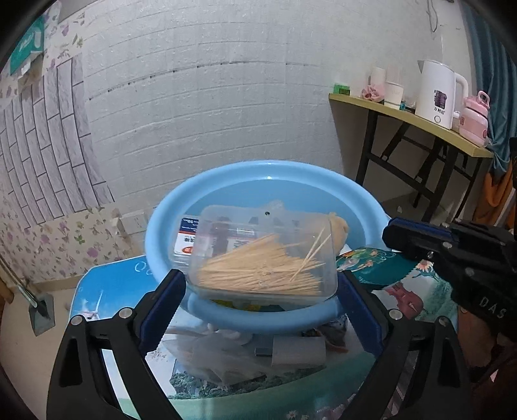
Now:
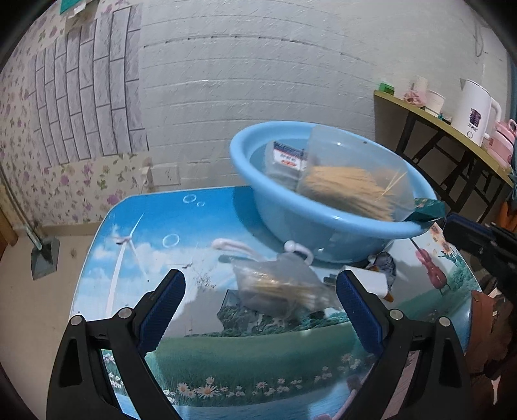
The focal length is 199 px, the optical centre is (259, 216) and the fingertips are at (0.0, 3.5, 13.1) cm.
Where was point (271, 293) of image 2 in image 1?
[203, 366]
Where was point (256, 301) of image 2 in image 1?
[195, 372]
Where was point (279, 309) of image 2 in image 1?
[215, 378]
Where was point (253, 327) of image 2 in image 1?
[199, 391]
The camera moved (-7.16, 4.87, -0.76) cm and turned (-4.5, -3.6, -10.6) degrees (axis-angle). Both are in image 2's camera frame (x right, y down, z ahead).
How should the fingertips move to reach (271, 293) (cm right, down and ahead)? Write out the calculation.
Same point in image 1: (203, 366)
Lens distortion: too large to triangulate
Estimated depth ≈ 15.3 cm
Right of the camera ≈ 0.9 cm
Down from the camera ≈ 6.3 cm
From the fingertips = (right, down, depth) − fingertips = (0.9, 6.3, 15.3) − (0.0, 3.5, 13.1) = (0.9, 2.8, 2.2) cm
Between the fingers? no
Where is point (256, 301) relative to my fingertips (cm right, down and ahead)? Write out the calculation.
Same point in image 1: (195, 372)
Lens distortion: too large to triangulate
Estimated depth ≈ 15.8 cm
Right of the camera ≈ -0.3 cm
Down from the camera ≈ 7.2 cm
From the fingertips = (right, down, depth) − fingertips = (-0.3, 7.2, 15.8) − (0.0, 3.5, 13.1) = (-0.3, 3.7, 2.7) cm
Between the fingers? no
